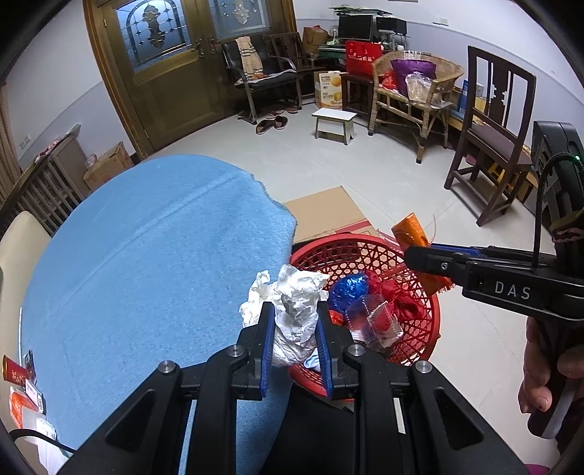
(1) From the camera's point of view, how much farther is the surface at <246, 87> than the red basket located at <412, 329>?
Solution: approximately 130.9 cm
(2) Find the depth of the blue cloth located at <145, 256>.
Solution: approximately 31.2 cm
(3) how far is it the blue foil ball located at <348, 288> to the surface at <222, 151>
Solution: approximately 176.2 cm
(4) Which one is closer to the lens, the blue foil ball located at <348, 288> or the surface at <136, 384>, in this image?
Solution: the surface at <136, 384>
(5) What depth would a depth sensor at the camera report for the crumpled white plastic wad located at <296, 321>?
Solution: approximately 12.3 cm
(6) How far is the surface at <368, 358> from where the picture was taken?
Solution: approximately 7.2 cm
